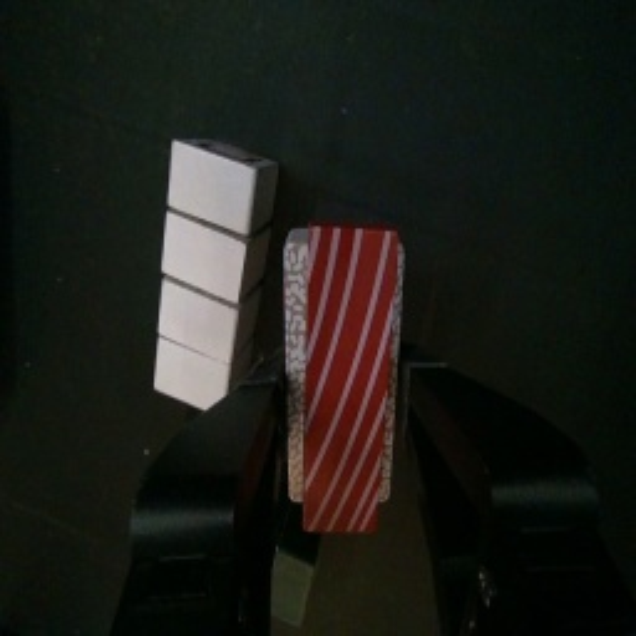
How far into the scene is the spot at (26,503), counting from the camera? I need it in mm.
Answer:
Around 271 mm.
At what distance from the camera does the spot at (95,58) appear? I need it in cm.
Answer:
Around 18.7 cm.
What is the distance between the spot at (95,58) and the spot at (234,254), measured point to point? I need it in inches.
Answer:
Around 4.2 in.
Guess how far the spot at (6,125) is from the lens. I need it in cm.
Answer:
Around 20.4 cm.
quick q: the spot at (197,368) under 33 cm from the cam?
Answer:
Yes.
